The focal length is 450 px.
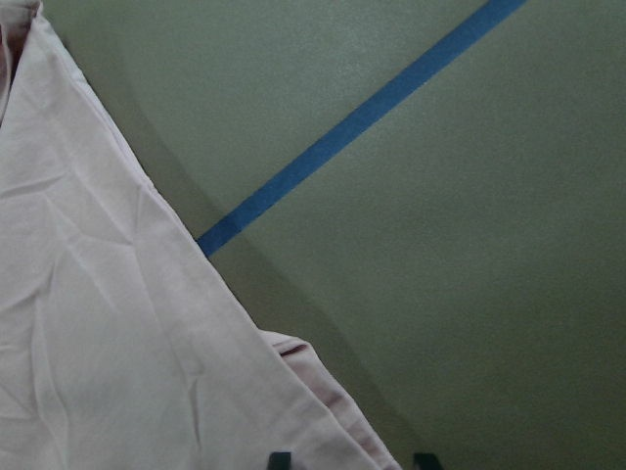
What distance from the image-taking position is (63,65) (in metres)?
0.234

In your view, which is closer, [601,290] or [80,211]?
[601,290]

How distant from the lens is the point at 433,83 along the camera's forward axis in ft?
0.583

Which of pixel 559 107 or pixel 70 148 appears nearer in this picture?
pixel 559 107

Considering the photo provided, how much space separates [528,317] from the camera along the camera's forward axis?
0.154 metres

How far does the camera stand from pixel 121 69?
227 millimetres

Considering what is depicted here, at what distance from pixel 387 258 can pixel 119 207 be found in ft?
0.401

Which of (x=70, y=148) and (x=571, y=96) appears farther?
(x=70, y=148)

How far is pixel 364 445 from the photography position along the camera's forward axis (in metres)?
0.159

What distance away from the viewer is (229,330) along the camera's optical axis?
0.180m

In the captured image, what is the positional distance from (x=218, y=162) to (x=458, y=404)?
0.137 m

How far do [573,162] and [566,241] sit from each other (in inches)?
1.11

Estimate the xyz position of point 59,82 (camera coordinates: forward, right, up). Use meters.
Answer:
(0.233, -0.132, 0.078)

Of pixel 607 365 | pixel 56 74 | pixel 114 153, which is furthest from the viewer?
pixel 56 74

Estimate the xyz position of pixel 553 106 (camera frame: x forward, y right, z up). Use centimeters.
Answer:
(16.3, 8.6, 4.6)

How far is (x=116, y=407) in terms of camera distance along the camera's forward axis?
0.193 metres

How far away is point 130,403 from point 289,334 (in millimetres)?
76

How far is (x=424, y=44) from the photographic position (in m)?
0.182

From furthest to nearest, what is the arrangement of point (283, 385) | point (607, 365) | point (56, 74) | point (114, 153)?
point (56, 74)
point (114, 153)
point (283, 385)
point (607, 365)

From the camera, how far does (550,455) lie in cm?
14.5

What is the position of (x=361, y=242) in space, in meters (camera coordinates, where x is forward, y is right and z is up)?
(0.175, 0.018, -0.003)

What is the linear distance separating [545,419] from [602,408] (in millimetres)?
17

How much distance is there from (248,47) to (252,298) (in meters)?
0.114
